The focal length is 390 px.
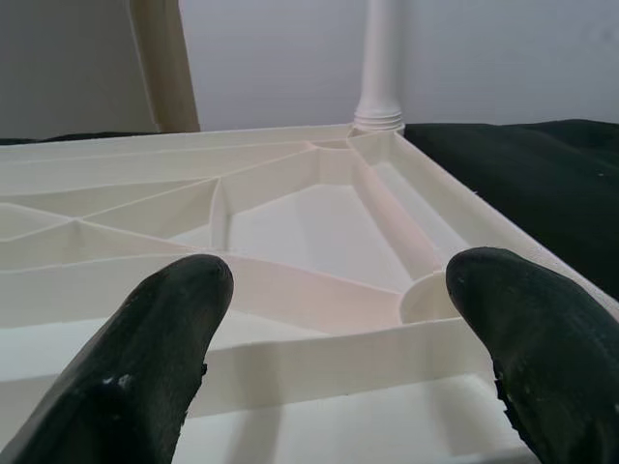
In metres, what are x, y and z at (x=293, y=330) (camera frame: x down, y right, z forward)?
(0.045, -0.007, 0.170)

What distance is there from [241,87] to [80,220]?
12.41 inches

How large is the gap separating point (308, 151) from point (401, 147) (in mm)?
85

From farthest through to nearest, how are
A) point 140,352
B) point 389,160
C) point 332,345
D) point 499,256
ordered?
1. point 389,160
2. point 332,345
3. point 499,256
4. point 140,352

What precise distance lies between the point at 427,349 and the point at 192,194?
0.180 metres

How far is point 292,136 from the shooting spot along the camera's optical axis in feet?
1.131

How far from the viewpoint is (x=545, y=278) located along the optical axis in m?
0.074

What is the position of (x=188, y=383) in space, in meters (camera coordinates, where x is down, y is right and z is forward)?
(0.031, -0.024, 0.077)

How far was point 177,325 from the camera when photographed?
0.231ft

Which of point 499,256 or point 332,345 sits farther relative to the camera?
point 332,345

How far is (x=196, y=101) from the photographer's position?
1.639 feet

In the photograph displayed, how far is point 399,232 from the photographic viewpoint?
0.713ft

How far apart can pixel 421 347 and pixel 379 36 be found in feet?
1.214

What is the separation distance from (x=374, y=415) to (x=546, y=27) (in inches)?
18.15

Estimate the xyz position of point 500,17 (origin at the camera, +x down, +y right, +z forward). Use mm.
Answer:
(-225, 205, 417)

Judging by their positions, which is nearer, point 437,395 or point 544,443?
point 544,443

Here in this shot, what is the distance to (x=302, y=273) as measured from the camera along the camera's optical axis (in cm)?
16.1

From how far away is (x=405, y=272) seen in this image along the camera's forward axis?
0.203m

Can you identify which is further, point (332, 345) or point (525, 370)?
point (332, 345)

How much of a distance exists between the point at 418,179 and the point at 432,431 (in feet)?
0.648

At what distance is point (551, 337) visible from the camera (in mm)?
66

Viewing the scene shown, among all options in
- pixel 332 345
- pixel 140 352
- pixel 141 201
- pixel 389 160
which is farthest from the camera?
pixel 389 160

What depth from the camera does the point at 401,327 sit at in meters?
0.130
